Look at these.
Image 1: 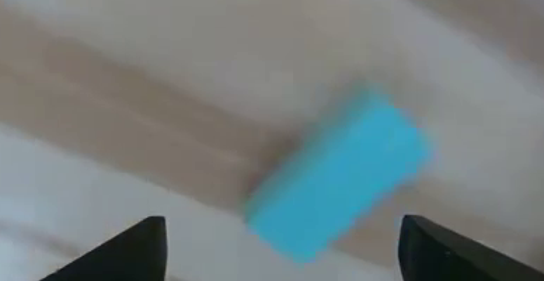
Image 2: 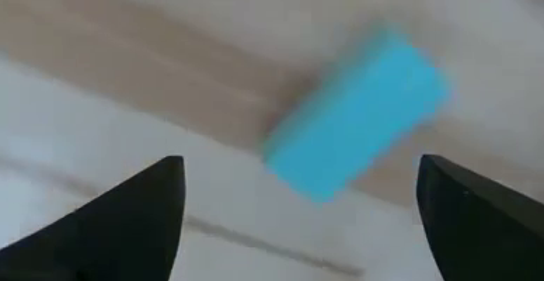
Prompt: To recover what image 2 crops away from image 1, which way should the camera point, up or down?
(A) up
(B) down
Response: A

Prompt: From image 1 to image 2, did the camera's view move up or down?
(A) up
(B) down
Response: B

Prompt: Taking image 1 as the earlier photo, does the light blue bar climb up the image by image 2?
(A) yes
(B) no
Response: A

